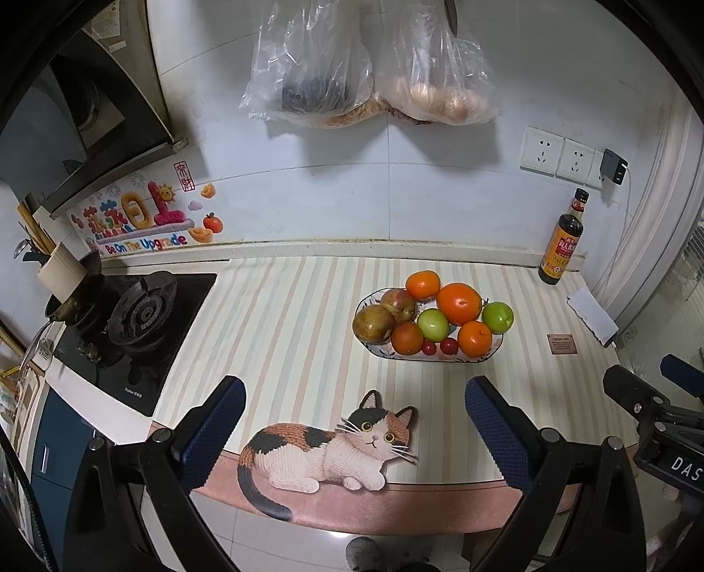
Estimate the distance between the camera and the spot at pixel (x=337, y=475). Answer: 32.4 cm
What's the depth to the spot at pixel (x=251, y=200)? Answer: 53.9 cm
please estimate depth for the spot at pixel (x=290, y=300) Answer: 55.0 cm
Range to the spot at pixel (x=380, y=238)? Answer: 59.1 cm
Give me the range from the camera to the spot at pixel (x=201, y=288). Answer: 59.7 cm
